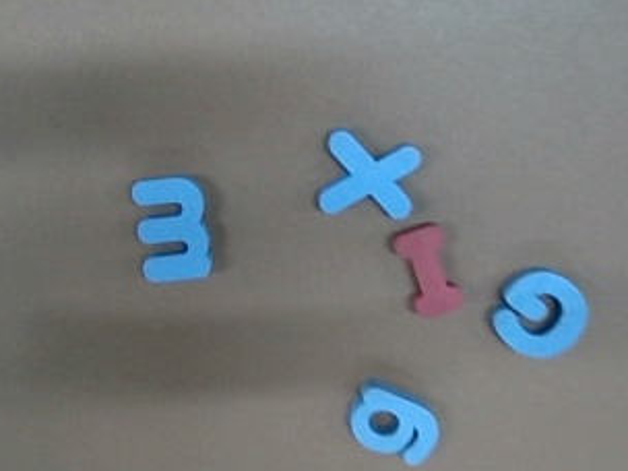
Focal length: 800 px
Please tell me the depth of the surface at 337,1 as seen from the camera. around 26.3 centimetres
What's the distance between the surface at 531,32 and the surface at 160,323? around 16.4 centimetres
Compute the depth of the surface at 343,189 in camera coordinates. around 27.2 centimetres
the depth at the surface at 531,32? around 26.7 centimetres
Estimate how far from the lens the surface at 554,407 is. around 30.0 centimetres
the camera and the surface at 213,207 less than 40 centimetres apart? yes
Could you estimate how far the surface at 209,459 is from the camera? around 30.3 centimetres
